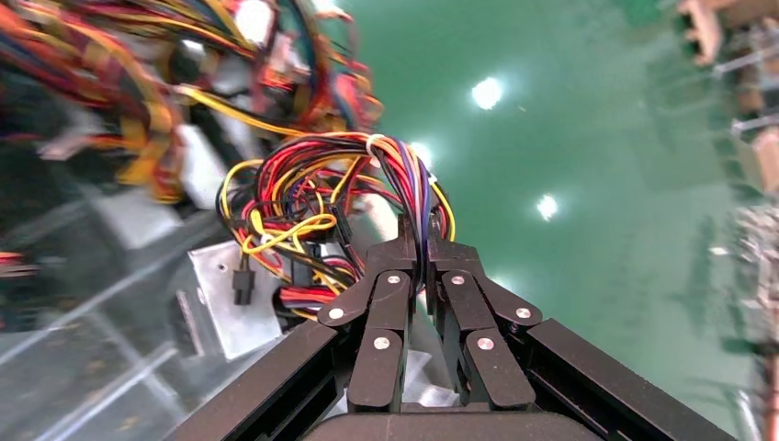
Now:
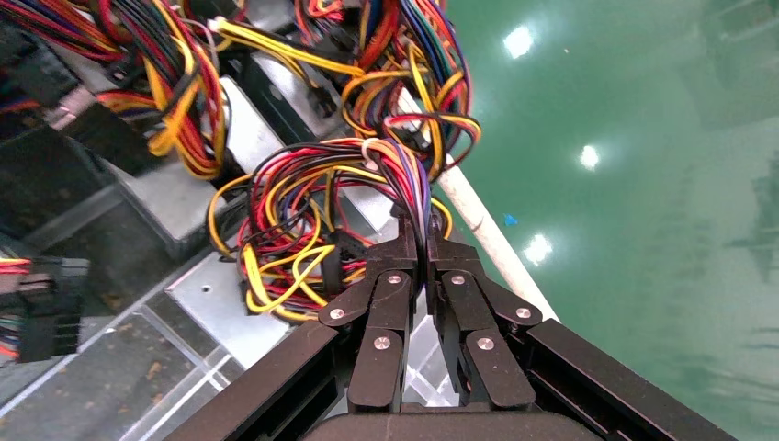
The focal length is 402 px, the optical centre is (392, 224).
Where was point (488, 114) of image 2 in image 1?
[447, 163]
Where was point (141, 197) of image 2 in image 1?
[106, 212]
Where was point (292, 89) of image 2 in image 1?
[245, 137]
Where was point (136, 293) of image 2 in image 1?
[87, 296]
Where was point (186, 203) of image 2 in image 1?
[147, 220]
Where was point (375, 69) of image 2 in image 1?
[309, 128]
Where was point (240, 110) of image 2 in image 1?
[196, 151]
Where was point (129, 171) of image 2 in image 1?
[98, 191]
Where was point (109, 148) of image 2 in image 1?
[86, 174]
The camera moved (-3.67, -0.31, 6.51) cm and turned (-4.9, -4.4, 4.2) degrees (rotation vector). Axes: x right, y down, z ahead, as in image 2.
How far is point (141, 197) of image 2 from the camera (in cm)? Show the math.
Match in image 1: (106, 212)
Lens distortion: small
With the camera's turn undone = (106, 212) rotated by (4.9, 4.4, -4.2) degrees = (148, 198)
Disparity in x = 148 - 141 = 7 px, too small to triangulate
Depth ≈ 20.4 cm
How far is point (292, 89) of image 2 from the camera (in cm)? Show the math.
Match in image 1: (245, 137)
Lens distortion: small
With the camera's turn undone = (245, 137) rotated by (4.9, 4.4, -4.2) degrees = (269, 113)
Disparity in y = 113 - 89 = 24 px
Pixels from centre = 113 - 224 = -111 px
Depth = (focal length * move down - pixels from centre * move ahead) / disparity = (402 * (-0.31) - (-111) * 6.51) / 24 = (-124.62 - (-722.61)) / 24 = 597.99 / 24 = 24.9 cm
